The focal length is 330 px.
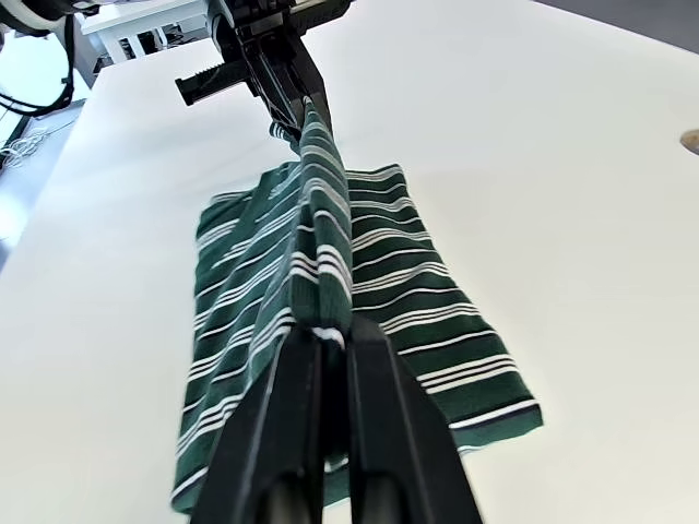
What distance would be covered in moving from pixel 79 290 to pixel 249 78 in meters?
0.215

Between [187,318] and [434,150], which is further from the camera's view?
[434,150]

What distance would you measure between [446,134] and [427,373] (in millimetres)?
261

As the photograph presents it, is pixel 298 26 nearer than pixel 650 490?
No

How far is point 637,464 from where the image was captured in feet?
0.481

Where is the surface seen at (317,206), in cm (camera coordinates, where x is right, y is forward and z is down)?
(-1.0, 10.3, -2.3)

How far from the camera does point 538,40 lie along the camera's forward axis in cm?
43.8

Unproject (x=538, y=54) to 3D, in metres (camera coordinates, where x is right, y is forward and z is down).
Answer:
(0.239, 0.413, -0.286)

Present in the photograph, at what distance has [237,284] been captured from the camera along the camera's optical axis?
0.230m

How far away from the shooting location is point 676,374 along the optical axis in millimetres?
166

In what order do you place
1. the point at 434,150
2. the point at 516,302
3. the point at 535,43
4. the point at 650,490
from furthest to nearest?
the point at 535,43 → the point at 434,150 → the point at 516,302 → the point at 650,490

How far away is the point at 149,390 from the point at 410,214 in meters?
0.213

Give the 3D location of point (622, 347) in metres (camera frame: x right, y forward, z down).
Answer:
(0.148, 0.179, 0.035)

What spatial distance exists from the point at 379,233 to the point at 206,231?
0.148m

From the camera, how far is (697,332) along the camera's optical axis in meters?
0.177

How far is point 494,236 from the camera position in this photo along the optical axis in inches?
9.32

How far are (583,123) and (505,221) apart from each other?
0.161 m

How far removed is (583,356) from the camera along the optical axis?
0.583 ft

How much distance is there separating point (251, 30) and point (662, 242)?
0.291 m

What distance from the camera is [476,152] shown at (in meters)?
0.306

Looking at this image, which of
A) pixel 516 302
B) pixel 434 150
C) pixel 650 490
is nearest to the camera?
pixel 650 490

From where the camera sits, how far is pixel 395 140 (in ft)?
1.107

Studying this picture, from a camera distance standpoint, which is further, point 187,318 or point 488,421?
point 187,318
